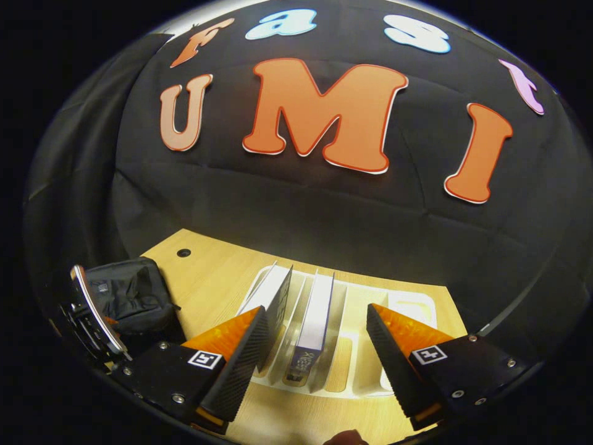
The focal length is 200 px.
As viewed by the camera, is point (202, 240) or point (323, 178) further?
point (202, 240)

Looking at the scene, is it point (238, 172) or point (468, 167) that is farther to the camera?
point (238, 172)

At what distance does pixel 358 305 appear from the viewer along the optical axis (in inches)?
13.56

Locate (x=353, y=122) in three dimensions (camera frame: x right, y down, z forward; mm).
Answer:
(118, -244, 362)

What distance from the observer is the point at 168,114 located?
47.7cm

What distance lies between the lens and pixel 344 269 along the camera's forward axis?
0.618m

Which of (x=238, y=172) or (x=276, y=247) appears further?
(x=276, y=247)

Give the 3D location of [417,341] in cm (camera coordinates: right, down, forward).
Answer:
(6.6, 7.5, 7.5)

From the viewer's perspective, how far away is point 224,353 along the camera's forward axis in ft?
0.254

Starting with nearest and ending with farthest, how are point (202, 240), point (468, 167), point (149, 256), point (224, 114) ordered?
point (468, 167) < point (224, 114) < point (149, 256) < point (202, 240)

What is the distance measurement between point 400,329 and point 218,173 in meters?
0.599

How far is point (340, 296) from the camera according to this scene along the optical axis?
0.345 meters

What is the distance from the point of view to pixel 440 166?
13.60 inches

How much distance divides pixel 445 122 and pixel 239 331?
1.704 ft

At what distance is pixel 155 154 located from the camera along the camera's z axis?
1.905ft

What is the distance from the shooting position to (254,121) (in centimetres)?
42.8

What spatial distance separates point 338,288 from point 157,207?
85.5 centimetres

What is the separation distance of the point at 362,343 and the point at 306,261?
36.1 cm

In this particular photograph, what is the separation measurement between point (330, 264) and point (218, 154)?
0.515 metres

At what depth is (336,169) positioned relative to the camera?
0.437 meters

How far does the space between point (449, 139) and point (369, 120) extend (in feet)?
0.629

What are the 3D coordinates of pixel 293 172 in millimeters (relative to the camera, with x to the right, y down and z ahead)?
(-10, -141, 477)

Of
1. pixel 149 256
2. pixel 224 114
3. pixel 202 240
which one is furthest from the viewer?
pixel 202 240
